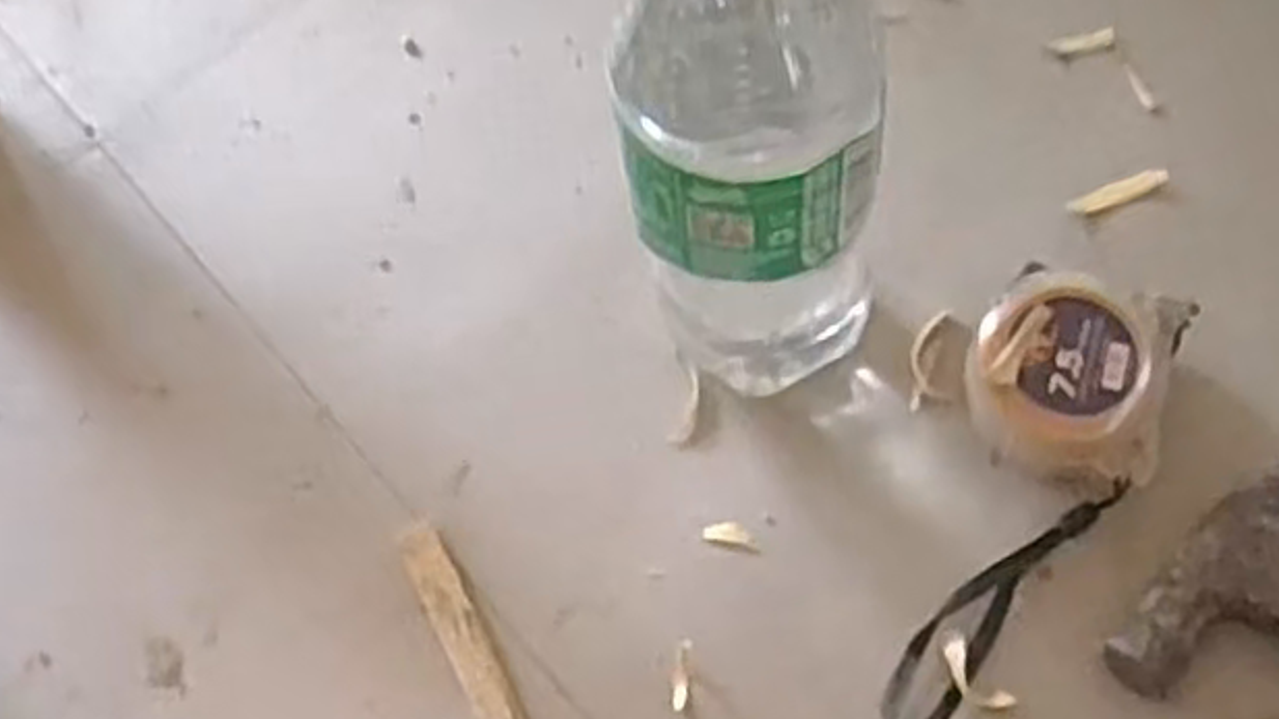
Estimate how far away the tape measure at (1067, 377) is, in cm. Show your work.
Endpoints: (967, 351), (1165, 403)
Real size ≈ 7.7 cm
Size in the image = sqrt((1165 - 967)^2 + (403 - 351)^2) = 205 px
Focal length ≈ 1450 px
Distance from the camera = focal length * real size / size in the image = 1450 * 7.7 / 205 = 54.5 cm
